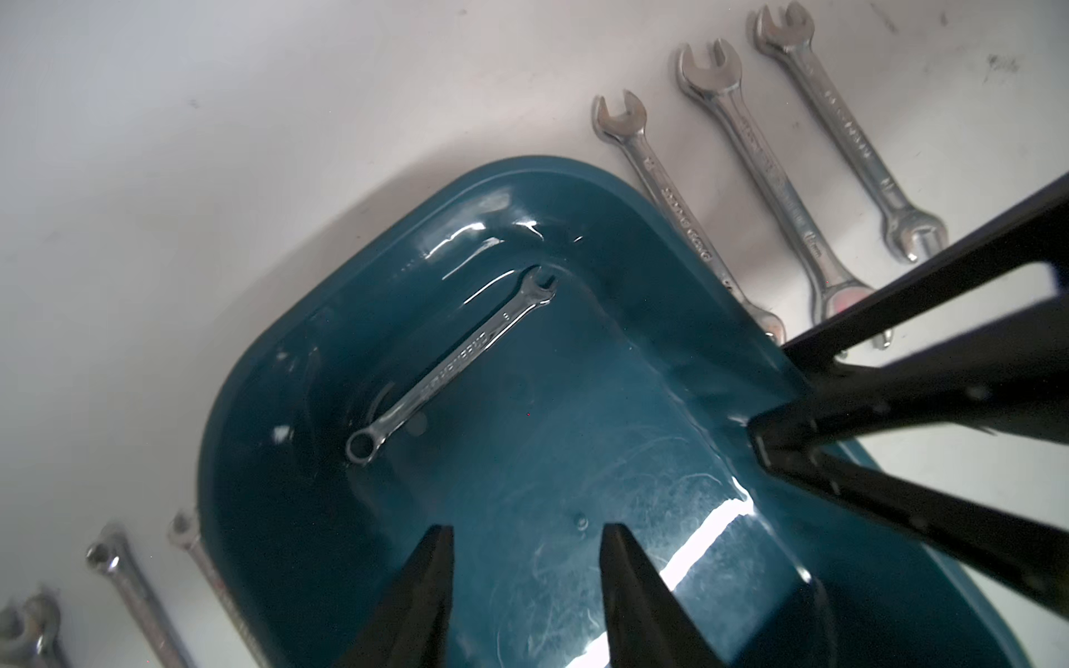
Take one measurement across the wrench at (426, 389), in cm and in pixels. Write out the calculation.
True span ≈ 12.0 cm
Opposite edges: (349, 462), (550, 274)
Apparent span = √((550 − 349)² + (462 − 274)²) = 275 px
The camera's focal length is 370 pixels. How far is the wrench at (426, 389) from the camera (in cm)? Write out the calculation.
Depth = focal length × true span / apparent span = 370 × 12.0 / 275 = 16.1 cm
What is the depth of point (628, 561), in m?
0.078
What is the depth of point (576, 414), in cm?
17.2
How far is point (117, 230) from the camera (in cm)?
18.3
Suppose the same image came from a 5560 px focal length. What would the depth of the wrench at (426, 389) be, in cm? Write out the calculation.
Depth = focal length × true span / apparent span = 5560 × 12.0 / 275 = 242.6 cm
